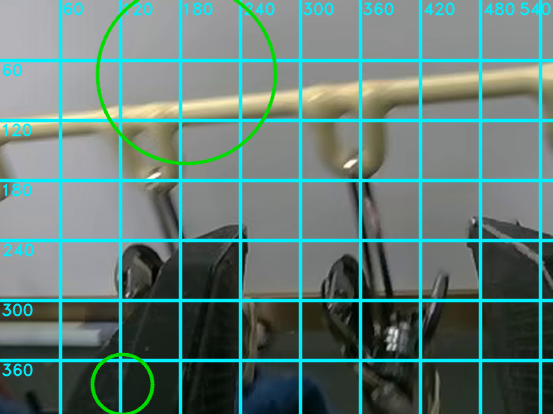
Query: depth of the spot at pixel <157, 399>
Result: 65 mm
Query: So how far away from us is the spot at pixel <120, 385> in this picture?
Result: 67 mm
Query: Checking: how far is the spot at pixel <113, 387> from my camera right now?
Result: 68 mm
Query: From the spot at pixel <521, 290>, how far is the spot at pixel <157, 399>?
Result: 51 mm
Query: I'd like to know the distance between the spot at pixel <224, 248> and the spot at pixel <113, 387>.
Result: 27 mm
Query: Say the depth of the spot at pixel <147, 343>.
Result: 72 mm
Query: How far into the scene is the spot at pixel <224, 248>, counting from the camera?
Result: 89 mm
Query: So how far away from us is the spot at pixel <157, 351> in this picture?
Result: 70 mm
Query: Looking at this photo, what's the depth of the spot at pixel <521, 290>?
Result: 83 mm
